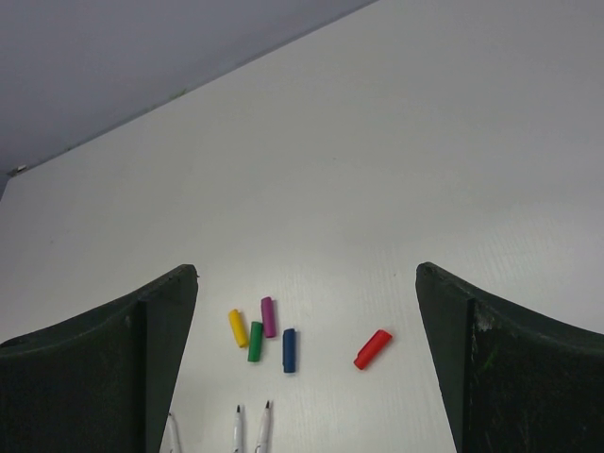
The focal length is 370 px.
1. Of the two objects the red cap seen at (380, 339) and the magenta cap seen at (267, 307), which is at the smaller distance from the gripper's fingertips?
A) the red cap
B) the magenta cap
A
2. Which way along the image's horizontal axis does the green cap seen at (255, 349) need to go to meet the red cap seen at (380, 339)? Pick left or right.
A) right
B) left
A
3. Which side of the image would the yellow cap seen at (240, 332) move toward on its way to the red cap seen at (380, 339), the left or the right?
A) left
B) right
B
